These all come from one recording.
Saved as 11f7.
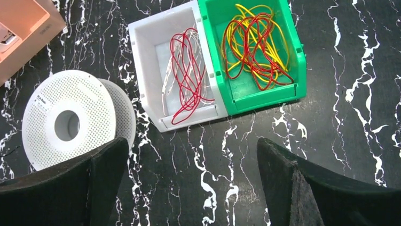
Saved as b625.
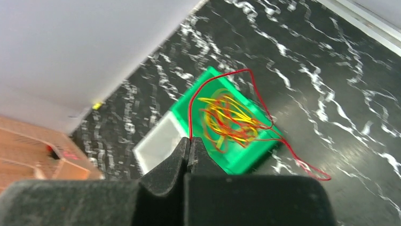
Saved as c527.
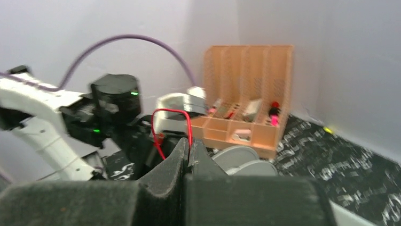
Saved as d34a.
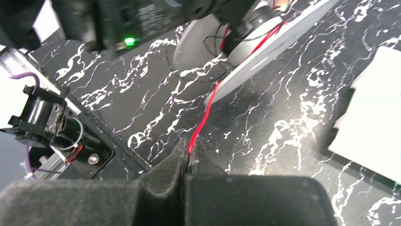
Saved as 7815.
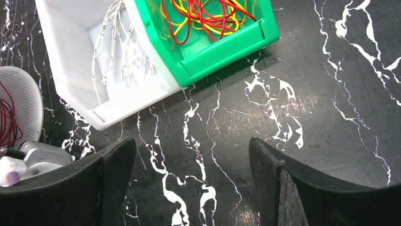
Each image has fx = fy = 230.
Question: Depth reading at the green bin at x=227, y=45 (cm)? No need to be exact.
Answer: 24 centimeters

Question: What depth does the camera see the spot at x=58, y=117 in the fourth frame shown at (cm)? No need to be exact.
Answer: 36 centimeters

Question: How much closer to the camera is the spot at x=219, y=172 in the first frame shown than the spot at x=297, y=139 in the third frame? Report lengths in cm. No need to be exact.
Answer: 40 centimeters

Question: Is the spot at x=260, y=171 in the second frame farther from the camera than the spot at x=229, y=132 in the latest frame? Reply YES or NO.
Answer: YES

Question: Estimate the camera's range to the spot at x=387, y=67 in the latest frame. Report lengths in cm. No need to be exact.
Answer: 23 centimeters

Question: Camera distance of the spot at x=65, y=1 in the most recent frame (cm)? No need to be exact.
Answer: 30 centimeters

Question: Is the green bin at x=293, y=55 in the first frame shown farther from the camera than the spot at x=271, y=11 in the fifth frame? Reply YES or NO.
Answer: YES

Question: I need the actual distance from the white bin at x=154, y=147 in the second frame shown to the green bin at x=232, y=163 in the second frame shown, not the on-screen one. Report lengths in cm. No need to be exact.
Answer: 19 centimeters

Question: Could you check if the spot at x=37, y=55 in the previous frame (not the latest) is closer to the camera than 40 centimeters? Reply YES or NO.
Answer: NO

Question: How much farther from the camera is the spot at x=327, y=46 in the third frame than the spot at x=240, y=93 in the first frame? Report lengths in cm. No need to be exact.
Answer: 34 centimeters

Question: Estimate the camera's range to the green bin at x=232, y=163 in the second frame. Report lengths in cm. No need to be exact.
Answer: 39 centimeters

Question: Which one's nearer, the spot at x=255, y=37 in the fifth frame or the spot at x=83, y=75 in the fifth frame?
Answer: the spot at x=255, y=37 in the fifth frame

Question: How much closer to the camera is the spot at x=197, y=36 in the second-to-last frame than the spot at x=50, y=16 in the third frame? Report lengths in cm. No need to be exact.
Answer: 43 centimeters

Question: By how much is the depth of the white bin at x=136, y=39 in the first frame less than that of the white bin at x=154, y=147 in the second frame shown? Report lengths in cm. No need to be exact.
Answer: 13 centimeters

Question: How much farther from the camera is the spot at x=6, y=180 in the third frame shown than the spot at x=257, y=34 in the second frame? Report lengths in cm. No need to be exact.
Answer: 23 centimeters

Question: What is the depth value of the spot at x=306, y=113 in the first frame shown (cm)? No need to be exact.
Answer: 37 centimeters

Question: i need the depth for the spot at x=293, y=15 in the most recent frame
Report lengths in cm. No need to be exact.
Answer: 27 centimeters

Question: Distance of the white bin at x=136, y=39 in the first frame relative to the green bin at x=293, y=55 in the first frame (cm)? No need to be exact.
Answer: 24 centimeters

